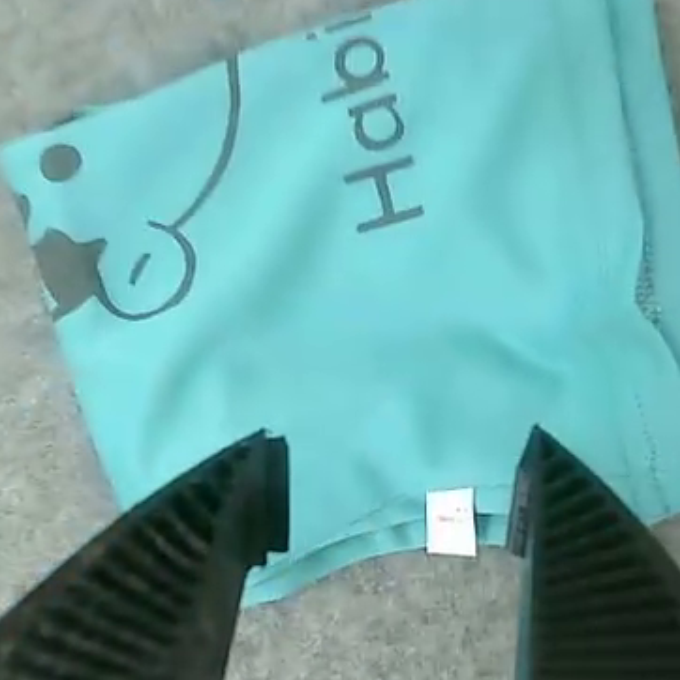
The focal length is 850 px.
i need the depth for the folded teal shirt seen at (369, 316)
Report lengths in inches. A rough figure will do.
9 in.
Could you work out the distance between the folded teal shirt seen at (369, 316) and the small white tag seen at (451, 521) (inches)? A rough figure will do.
2 in.
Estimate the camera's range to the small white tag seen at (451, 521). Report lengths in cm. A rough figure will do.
23 cm.
